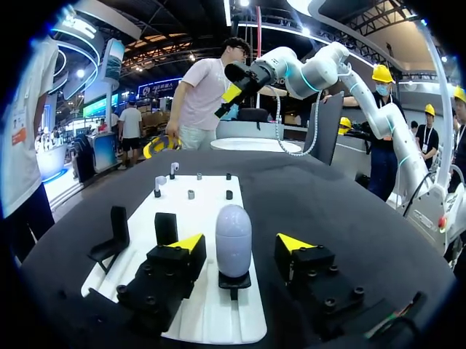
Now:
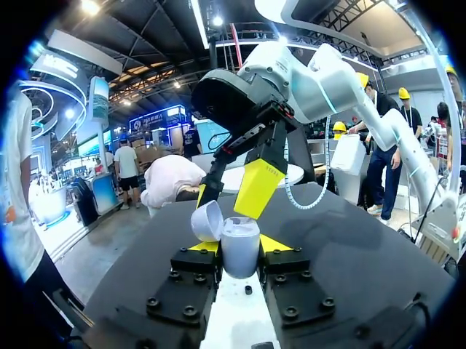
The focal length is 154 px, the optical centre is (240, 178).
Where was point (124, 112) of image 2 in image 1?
[134, 77]
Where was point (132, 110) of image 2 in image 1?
[142, 76]
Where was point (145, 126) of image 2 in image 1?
[154, 93]
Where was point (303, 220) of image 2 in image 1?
[291, 170]
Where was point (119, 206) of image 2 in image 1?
[116, 166]
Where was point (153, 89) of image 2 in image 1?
[168, 59]
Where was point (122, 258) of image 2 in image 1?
[117, 178]
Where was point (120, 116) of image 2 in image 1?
[130, 81]
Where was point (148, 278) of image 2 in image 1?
[138, 188]
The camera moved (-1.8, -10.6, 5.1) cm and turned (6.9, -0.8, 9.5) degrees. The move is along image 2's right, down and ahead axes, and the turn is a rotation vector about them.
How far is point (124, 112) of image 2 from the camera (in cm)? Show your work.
Same point in image 1: (134, 77)
Lens distortion: too large to triangulate
Depth by eye ≈ 467.3 cm
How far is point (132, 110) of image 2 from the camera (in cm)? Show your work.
Same point in image 1: (142, 76)
Lens distortion: too large to triangulate
Depth by eye ≈ 482.2 cm
